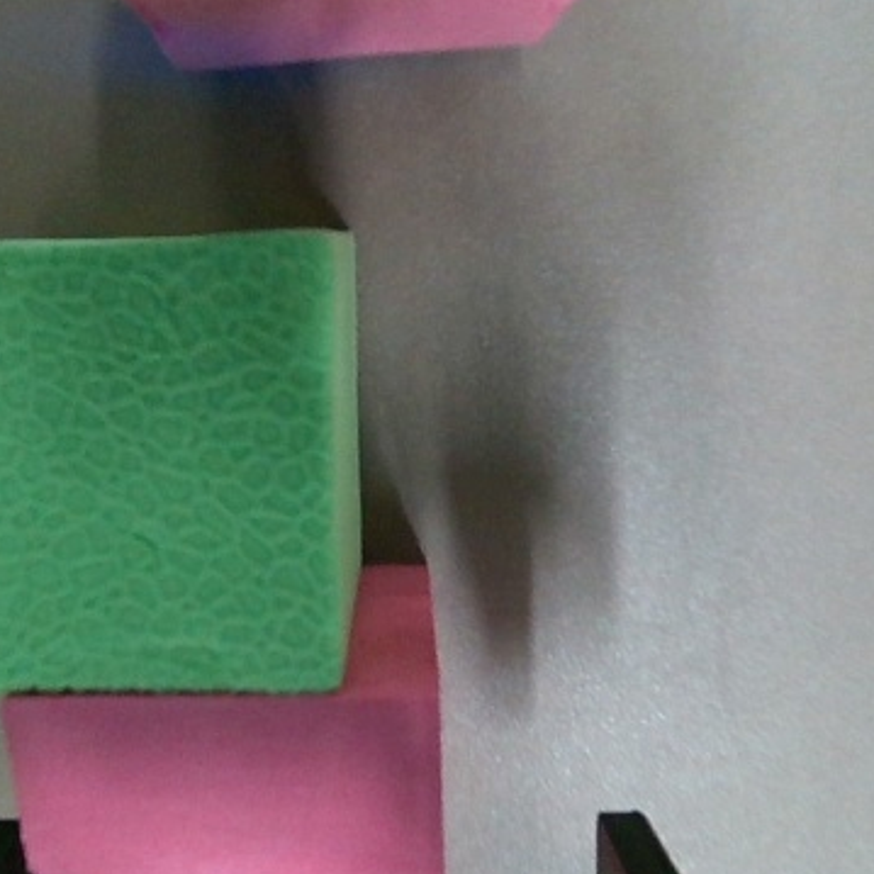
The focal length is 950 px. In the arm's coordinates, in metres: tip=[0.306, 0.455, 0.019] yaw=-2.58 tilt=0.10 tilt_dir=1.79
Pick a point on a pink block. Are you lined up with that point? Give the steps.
Pink block: at (234, 850)
Spot straight below the gripper: (321, 826)
Offset right in the image ≈ -0.009 m
Offset up in the image ≈ 0.018 m (as if seen from straight overhead; perspective puts the point's pixel below the landing spot)
Image right, in the arm's axes = (cos(yaw), sin(yaw)) = (cos(-2.58), sin(-2.58)) = (-0.846, -0.533)
Image up, in the arm's axes = (-sin(yaw), cos(yaw)) = (0.533, -0.846)
Move = offset right × image right + offset up × image up = -0.009 × (-0.846, -0.533) + 0.018 × (0.533, -0.846) = (0.017, -0.010) m
Target = tip + move = (0.306, 0.455) + (0.017, -0.010) = (0.323, 0.445) m
Length of the move = √(0.017² + (-0.010)²) = 0.01972 m
Lined up (within 0.02 m)? 0.01972 < 0.02, so yes
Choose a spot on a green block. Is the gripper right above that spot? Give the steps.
Green block: at (110, 424)
Spot straight below the gripper: (321, 826)
Offset right in the image ≈ -0.022 m
Offset up in the image ≈ 0.075 m
Image right, in the arm's axes = (cos(yaw), sin(yaw)) = (cos(-2.58), sin(-2.58)) = (-0.846, -0.533)
Image up, in the arm's axes = (-sin(yaw), cos(yaw)) = (0.533, -0.846)
Move = offset right × image right + offset up × image up = -0.022 × (-0.846, -0.533) + 0.075 × (0.533, -0.846) = (0.059, -0.052) m
Target = tip + move = (0.306, 0.455) + (0.059, -0.052) = (0.365, 0.403) m
Length of the move = √(0.059² + (-0.052)²) = 0.079 m
Lined up (within 0.02 m)? 0.079 ≥ 0.02, so no
